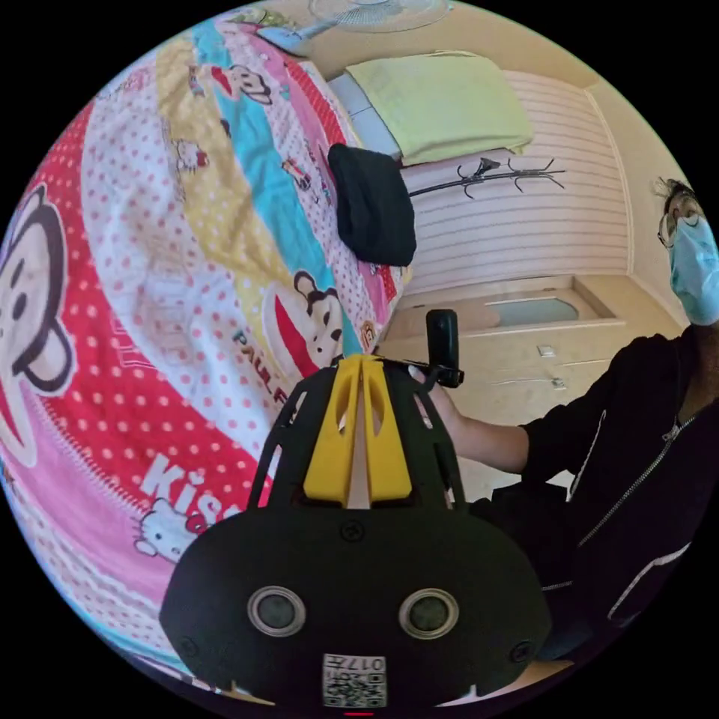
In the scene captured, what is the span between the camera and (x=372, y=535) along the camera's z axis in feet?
0.15

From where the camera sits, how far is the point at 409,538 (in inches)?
1.71

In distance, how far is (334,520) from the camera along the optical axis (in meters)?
0.05

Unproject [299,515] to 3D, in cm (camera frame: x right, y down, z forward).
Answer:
(-1.7, 4.1, 4.9)

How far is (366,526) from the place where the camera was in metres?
0.05

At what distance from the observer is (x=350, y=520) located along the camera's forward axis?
0.05 m

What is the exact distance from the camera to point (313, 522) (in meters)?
0.05

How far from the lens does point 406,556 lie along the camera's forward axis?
0.04m

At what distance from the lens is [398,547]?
0.04 metres

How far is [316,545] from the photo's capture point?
42 millimetres
